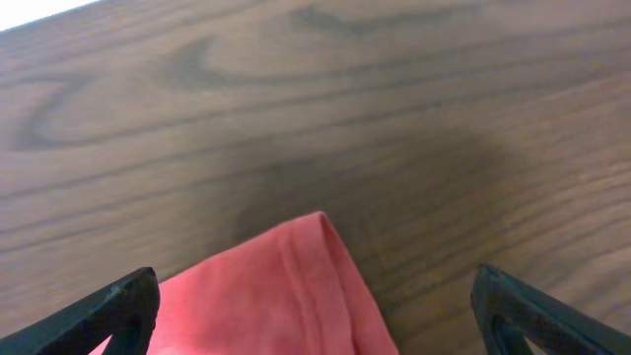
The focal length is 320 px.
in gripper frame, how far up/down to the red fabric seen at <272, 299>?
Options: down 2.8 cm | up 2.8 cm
down 2.8 cm

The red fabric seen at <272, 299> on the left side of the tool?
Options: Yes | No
Yes

